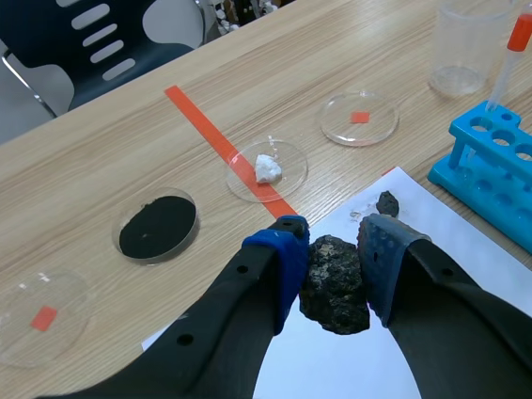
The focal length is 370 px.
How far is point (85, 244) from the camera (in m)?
0.38
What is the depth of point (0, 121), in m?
0.86
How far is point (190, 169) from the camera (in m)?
0.42
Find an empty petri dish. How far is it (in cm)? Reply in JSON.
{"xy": [42, 314], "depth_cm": 34.3}
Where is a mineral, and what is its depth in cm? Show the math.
Position in the image: (335, 295)
Edges: (320, 236), (338, 334)
Size in the image = √((338 − 320)² + (334 − 236)²) = 100 px
Real size ≈ 3.8 cm
Depth = focal length × real size ÷ size in the image = 370 × 3.8 ÷ 100 = 14.1 cm
